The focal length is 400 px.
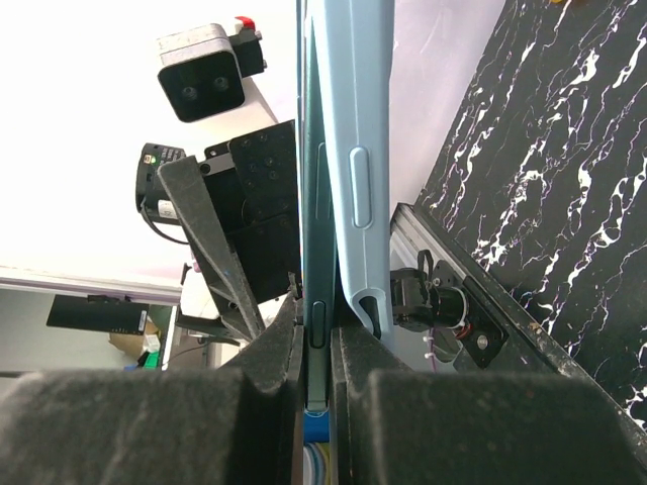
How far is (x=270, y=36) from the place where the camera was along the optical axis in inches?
25.79

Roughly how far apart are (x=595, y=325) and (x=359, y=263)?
446 millimetres

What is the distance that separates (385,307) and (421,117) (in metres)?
0.745

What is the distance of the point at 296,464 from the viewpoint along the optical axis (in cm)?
6.7

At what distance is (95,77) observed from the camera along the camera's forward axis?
63.8cm

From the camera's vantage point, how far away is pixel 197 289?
1.647 feet

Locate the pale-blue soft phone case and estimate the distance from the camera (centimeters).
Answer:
(356, 121), 7.2 centimeters

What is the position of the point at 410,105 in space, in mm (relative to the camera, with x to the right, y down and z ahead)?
(166, -269, 754)

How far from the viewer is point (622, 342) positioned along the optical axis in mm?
394

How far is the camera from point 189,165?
21.4 cm

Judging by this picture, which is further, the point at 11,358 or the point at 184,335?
the point at 11,358

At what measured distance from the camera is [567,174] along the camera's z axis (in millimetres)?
485

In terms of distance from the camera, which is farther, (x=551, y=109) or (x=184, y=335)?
(x=184, y=335)

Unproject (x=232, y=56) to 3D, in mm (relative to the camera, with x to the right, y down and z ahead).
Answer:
(-49, -100, 208)

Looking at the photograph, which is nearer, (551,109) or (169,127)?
(551,109)

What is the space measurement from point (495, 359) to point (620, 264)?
0.212 meters

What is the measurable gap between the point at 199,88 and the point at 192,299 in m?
0.349

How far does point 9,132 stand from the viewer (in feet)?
2.154
